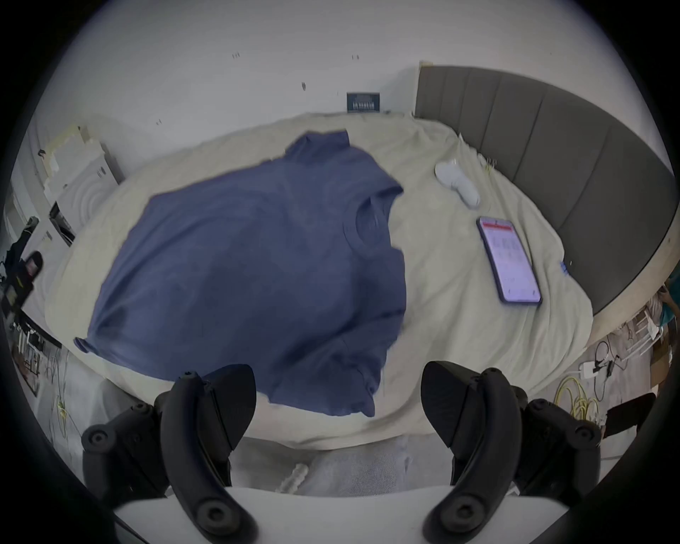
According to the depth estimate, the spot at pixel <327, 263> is 0.255 m from the camera.
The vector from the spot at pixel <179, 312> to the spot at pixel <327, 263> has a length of 0.221 m.
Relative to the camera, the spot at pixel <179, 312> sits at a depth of 0.219 m.
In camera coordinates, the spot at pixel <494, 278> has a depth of 0.225 m.
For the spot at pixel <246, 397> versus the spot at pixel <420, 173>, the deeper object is the spot at pixel <420, 173>.
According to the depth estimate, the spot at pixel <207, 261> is 0.268 m from the camera.
